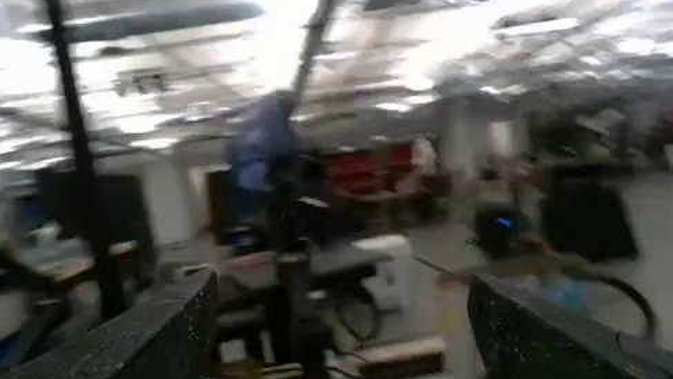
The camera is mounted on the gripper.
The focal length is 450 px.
How far does the camera sit from the point at (x=490, y=120)? (in feet) No need to be exact. Approx. 17 feet
Where along the depth axis is the point at (x=580, y=154), counting from the camera? (in feet) No need to be exact. Approx. 17 feet
How far into the scene is the point at (x=625, y=75), counting from the camera? (in feet) No need to be exact. Approx. 16 feet
The point at (x=584, y=163) is it farther from camera than the point at (x=317, y=200)? Write 1 for yes and 0 for no. 1
For this image, determine the depth of the point at (x=571, y=229). (in feet) No need to be exact. Approx. 14 feet
